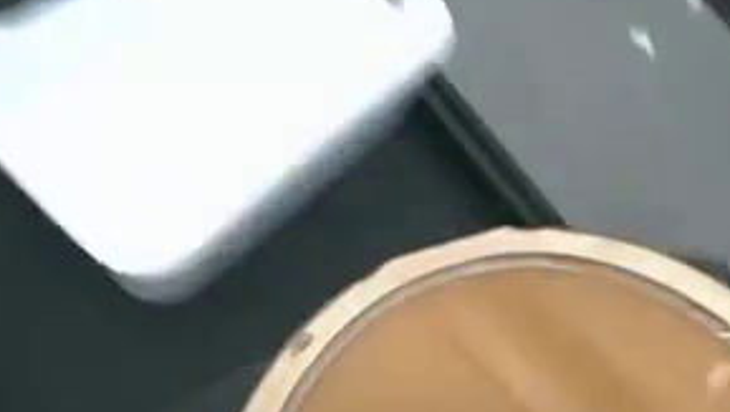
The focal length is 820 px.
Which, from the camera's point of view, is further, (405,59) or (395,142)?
(395,142)

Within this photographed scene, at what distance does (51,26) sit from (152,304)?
0.439 feet

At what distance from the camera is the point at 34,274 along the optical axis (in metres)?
0.40

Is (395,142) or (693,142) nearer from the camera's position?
(395,142)

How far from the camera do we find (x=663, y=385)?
0.07 metres

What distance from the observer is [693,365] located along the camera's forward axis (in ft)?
0.24

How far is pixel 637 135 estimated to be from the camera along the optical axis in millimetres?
1494

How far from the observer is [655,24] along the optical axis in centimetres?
159.1

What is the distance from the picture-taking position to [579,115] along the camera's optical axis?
1486 mm

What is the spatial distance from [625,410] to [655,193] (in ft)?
4.84

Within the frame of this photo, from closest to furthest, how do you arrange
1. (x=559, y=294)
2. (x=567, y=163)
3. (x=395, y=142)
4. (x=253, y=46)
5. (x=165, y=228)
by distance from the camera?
1. (x=559, y=294)
2. (x=165, y=228)
3. (x=253, y=46)
4. (x=395, y=142)
5. (x=567, y=163)

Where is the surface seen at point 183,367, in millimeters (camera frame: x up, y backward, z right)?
(-78, -398, -86)

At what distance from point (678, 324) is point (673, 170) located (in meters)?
1.51

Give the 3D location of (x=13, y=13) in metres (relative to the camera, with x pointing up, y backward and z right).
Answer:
(0.097, -0.445, -0.178)

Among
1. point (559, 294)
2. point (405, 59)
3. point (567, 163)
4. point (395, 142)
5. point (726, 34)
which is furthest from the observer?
point (726, 34)

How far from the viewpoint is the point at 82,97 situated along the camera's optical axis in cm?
38.2

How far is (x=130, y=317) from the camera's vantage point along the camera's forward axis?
401 mm

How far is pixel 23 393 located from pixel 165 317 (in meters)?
0.07

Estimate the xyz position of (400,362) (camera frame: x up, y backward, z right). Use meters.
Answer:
(-0.015, -0.076, 0.003)

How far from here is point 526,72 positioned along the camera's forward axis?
1496 millimetres

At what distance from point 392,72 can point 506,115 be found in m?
1.11

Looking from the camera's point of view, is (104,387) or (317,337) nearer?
(317,337)

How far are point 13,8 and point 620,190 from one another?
1.19 metres
